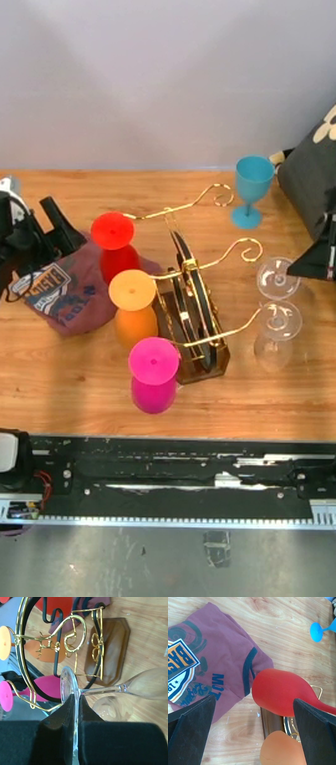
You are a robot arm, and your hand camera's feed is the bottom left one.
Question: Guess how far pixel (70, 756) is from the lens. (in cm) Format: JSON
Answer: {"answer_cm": 8.7}

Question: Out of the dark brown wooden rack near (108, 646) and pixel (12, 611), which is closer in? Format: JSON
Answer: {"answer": "dark brown wooden rack near (108, 646)"}

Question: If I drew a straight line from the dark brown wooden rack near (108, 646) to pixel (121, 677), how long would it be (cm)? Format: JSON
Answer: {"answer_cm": 10.5}

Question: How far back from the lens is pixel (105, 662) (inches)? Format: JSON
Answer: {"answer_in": 17.1}

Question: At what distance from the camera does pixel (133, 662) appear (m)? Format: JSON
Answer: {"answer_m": 0.398}

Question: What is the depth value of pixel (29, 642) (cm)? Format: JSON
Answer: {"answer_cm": 34.2}

